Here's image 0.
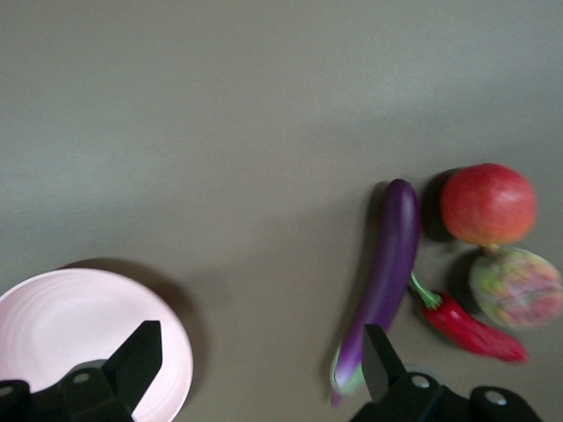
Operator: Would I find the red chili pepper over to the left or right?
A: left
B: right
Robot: B
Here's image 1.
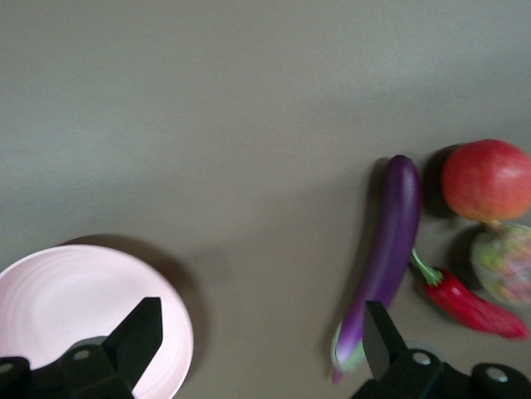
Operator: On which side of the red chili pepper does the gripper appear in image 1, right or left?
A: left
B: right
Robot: A
